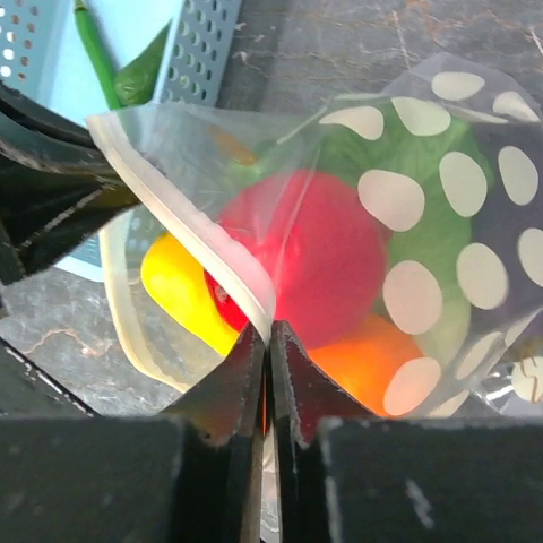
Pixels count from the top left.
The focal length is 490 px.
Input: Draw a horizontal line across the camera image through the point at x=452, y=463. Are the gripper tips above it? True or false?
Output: True
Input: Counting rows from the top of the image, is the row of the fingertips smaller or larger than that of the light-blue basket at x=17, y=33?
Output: Larger
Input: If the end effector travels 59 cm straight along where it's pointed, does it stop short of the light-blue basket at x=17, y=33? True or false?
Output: False
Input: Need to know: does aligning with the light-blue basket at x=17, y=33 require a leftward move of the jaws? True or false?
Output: True
